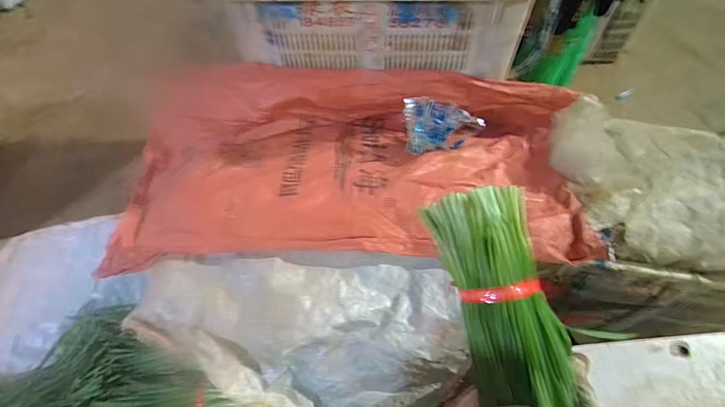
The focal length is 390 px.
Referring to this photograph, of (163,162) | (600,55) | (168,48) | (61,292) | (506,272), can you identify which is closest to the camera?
(506,272)

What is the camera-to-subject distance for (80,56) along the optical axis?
193.2 centimetres

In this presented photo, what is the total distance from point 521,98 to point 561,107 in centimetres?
8.5

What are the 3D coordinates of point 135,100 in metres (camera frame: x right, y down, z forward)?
(-0.922, -0.419, 1.596)

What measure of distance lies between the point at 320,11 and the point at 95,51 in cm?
172.1

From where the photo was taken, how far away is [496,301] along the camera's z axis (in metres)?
0.36

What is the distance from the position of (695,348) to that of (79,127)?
2.07 meters

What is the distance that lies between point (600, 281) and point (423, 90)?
0.54 m

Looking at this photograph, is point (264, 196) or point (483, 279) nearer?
point (483, 279)

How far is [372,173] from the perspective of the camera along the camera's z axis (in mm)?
767

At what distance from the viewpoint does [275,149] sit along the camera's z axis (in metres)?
0.84

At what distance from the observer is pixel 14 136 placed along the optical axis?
5.287 ft

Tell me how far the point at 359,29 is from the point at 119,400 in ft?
2.97

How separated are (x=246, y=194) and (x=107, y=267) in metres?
0.31

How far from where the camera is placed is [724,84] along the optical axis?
1.00 metres

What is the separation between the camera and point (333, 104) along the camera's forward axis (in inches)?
34.51

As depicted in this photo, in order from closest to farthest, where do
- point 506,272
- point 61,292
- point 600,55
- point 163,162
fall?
1. point 506,272
2. point 163,162
3. point 61,292
4. point 600,55

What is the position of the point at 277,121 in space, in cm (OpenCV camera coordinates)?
(-19.4, -18.9, 89.9)

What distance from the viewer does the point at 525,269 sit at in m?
0.37

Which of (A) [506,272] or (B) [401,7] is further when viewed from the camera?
(B) [401,7]

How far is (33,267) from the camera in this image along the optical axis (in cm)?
113.7

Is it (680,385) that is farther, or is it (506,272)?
(680,385)

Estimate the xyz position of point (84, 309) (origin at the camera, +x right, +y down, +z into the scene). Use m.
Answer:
(-0.760, 0.290, 1.073)
